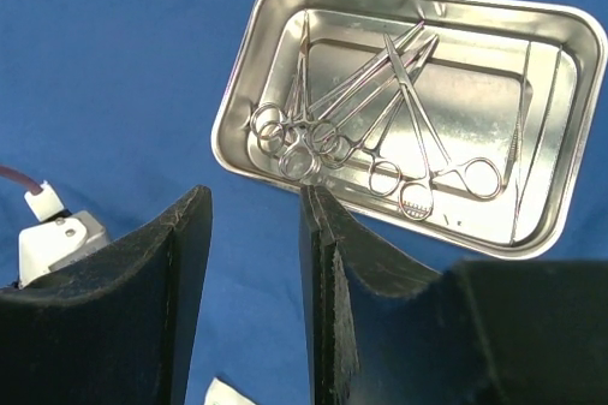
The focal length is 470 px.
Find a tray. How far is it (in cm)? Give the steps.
Location: (472, 81)
Edge pixels: (238, 54), (582, 145)
Size in pixels = √((582 − 238)² + (145 − 54)²) = 356 px
Real size ≈ 23.7 cm
Distance from the camera = focal length × real size ÷ size in pixels = 470 × 23.7 ÷ 356 = 31.3 cm
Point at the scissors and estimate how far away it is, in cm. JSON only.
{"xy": [416, 195], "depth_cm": 33.6}
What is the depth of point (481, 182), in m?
0.322
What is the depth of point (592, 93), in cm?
27.2
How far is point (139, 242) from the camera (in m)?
0.094
